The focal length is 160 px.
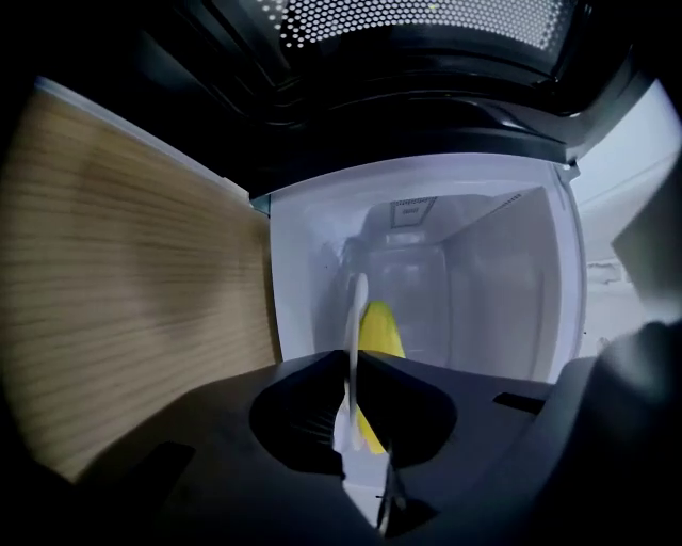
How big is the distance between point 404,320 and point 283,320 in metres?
0.293

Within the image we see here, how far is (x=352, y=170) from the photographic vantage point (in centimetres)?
8.7

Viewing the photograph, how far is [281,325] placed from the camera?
0.357 ft

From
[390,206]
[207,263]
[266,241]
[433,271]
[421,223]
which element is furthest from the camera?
[433,271]

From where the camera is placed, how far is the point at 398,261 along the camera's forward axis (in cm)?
33.6

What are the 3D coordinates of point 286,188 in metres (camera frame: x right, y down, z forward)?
(-0.040, -0.057, 0.099)

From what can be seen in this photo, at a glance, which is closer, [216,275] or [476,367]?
[216,275]

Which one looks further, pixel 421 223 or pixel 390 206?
pixel 421 223

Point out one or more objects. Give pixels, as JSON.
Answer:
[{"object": "yellow corn cob", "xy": [380, 325]}, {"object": "thin white plate", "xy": [356, 308]}]

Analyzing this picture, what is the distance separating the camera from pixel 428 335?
12.47 inches

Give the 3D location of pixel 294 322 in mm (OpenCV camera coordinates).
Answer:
(-36, 37, 111)

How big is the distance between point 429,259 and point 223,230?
1.150ft

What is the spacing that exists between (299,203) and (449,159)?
100 mm

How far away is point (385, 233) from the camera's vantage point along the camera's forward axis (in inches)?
11.05

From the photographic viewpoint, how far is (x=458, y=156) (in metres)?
0.070

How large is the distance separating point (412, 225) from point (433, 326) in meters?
0.221

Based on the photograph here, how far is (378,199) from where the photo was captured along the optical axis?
10.0cm

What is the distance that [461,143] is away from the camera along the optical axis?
0.212 ft
